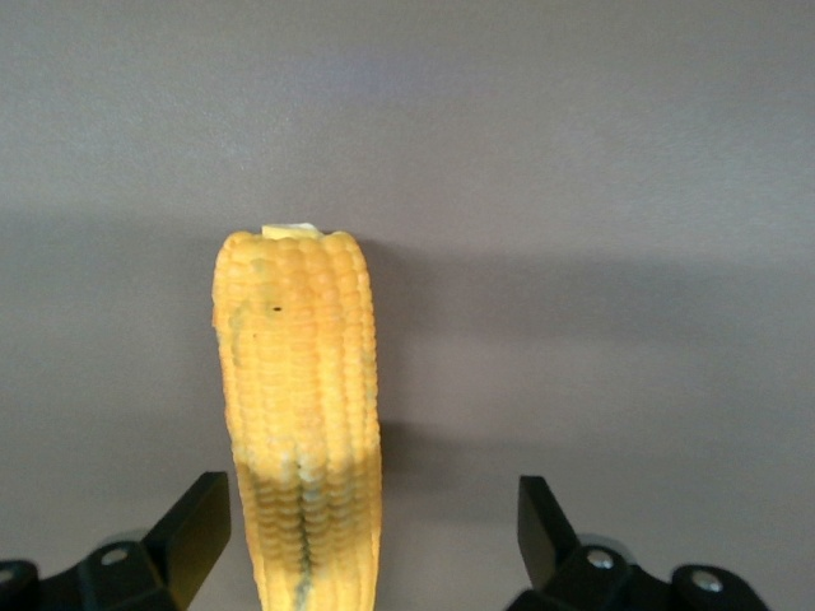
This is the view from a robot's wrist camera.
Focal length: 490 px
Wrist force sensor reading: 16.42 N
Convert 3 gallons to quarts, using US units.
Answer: 3 US gallons is equal to 12 quarts.
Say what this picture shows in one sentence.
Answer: A yellow ear of corn lies on a plain grey surface, with two black gripper fingers reaching in from the bottom of the view.
The corn @ (298, 421): how far above or below the gripper axis, as the wrist camera sees it, in cm?
Answer: That's 2.9 cm up, gripper frame.
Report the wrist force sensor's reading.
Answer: The wrist force sensor reads 16.42 N.
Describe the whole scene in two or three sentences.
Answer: A yellow corn cob, cut flat at its top end, rests on a smooth grey surface and runs off the bottom of the frame. Soft shadows fall across the surface and over the lower part of the cob. Black gripper fingers with metal screws are visible at the lower left and lower right.
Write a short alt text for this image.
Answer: Corn cob between black gripper fingers
